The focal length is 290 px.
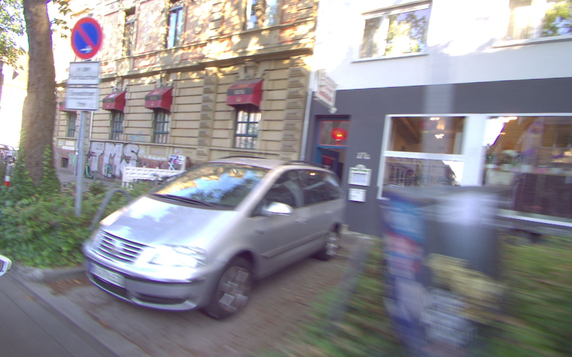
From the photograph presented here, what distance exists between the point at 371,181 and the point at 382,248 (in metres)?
1.92

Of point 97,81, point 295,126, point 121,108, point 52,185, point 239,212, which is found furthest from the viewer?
point 121,108

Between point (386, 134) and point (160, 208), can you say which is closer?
point (160, 208)

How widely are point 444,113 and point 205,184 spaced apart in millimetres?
2754

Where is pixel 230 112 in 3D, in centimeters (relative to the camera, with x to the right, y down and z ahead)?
(-206, -256, 1062)

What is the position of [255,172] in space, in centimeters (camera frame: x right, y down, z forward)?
(-43, -18, 397)

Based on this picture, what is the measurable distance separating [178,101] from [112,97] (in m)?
4.19

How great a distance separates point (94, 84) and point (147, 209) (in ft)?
6.89

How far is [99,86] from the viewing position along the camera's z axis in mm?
4003

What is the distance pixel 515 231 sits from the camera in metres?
1.58

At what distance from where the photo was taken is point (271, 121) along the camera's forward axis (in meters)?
9.62

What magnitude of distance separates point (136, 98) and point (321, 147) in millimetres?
9726

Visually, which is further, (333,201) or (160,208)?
(333,201)

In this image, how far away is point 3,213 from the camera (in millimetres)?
4484

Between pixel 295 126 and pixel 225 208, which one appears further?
pixel 295 126

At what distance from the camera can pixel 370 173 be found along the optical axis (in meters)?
7.91

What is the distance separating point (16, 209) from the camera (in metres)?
4.55

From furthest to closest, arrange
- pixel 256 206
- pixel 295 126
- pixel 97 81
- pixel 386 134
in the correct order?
pixel 295 126 → pixel 386 134 → pixel 97 81 → pixel 256 206

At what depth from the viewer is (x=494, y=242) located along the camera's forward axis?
5.19 ft

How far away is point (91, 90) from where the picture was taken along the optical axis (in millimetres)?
4045

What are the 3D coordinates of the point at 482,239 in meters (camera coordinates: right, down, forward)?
(1.00, 0.26, 1.50)

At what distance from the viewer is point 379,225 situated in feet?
25.5

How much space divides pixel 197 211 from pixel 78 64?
301cm
